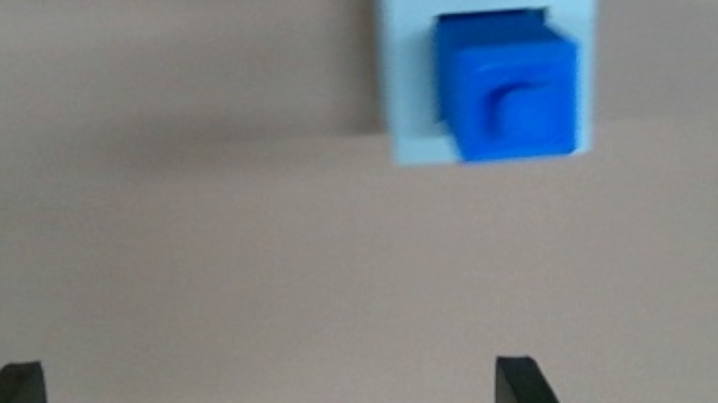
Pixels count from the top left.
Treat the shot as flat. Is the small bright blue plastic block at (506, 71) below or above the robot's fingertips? Above.
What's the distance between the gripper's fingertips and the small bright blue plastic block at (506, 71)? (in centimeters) 15.8 cm.
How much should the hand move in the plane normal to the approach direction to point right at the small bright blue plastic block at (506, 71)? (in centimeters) Right: 7.5 cm and up: 4.5 cm.
